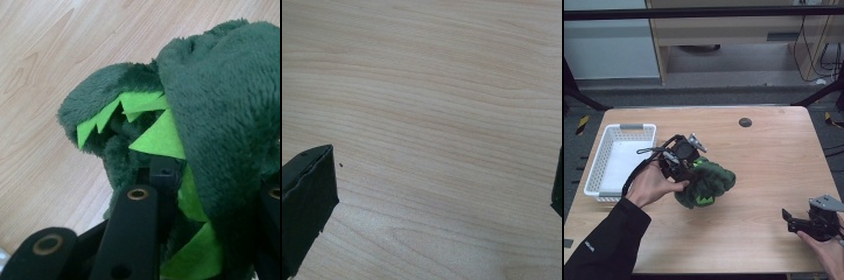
Input: At what distance from the camera does the point at (77, 153) appear? Round it. Tell me briefly.
Output: 28 centimetres or so.
Input: So how far away from us is the point at (9, 140) in this picture? Round it. Tell me briefly.
Output: I'd estimate 30 centimetres.
Input: Give the depth of the point at (245, 259) relative to the camera. Round it. Tell me briefly.
Output: 8 centimetres.
Input: What depth does the camera see the plush near (224, 111) at? Round it. Tell me briefly.
Output: The camera is 7 centimetres from the plush near (224, 111).
Input: From the viewpoint of this shot, is the point at (59, 216) under 10 centimetres away? (yes/no)
Output: no
Input: Which one is farther, camera-wise: the point at (97, 98) or the point at (7, 166)? Tell me briefly.
Output: The point at (7, 166) is more distant.
Input: Not the pixel distance, the real one: how far is the point at (201, 110) from the point at (97, 98)? Round it. Tell me briefly.
Output: Best guess: 4 centimetres.
